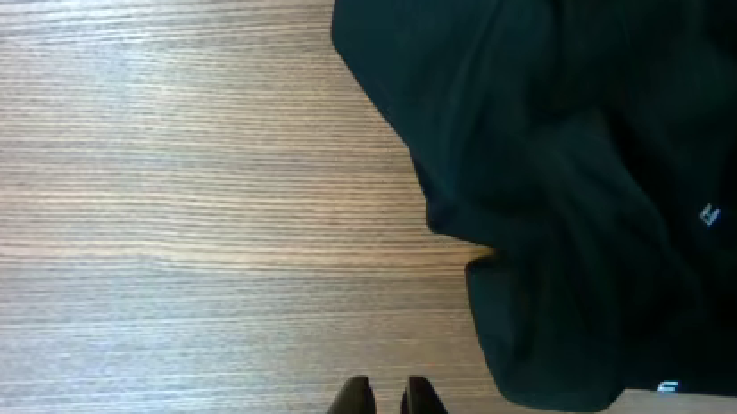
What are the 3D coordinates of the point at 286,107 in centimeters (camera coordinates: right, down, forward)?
(-3.5, -4.2, 24.9)

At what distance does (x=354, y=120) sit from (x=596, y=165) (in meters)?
0.103

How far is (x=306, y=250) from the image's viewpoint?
26.9 cm

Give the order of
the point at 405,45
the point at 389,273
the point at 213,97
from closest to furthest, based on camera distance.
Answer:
the point at 405,45
the point at 213,97
the point at 389,273

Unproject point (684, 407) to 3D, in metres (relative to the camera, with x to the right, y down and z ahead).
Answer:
(0.167, 0.106, 0.298)

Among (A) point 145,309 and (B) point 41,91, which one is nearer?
(B) point 41,91

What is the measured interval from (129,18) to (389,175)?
126mm

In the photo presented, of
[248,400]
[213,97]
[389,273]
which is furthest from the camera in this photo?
[248,400]

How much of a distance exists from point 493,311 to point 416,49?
11.9 cm

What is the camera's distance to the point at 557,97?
0.752ft

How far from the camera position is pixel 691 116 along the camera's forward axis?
228 millimetres

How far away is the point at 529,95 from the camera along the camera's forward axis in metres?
0.229

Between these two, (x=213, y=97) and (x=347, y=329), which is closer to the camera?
(x=213, y=97)

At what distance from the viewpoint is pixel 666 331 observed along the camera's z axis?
26.6cm

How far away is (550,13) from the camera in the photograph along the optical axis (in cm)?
22.2

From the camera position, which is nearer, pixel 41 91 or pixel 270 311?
pixel 41 91

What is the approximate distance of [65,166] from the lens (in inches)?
10.12

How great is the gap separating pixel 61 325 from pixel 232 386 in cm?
8.6

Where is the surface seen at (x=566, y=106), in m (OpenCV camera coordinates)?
(0.080, -0.041, 0.230)

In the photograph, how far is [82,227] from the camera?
0.872 feet

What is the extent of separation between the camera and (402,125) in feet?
0.777

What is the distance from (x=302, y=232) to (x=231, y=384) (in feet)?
0.291

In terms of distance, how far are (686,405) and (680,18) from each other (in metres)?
0.200
